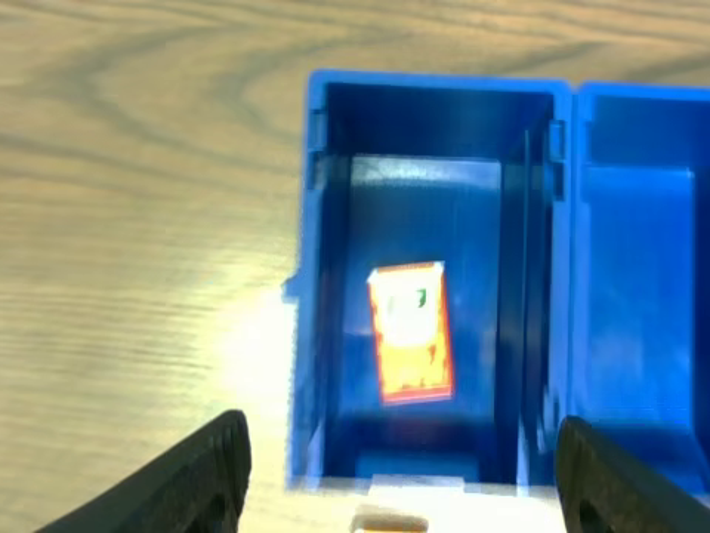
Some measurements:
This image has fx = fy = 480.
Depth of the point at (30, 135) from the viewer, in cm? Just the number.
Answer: 27.1
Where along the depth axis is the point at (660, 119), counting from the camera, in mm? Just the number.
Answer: 179
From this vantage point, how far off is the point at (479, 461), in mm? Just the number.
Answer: 220
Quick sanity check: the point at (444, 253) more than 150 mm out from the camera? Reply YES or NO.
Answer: YES
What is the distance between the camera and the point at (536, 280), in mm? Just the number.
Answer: 182
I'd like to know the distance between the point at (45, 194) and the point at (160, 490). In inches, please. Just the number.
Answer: 9.8
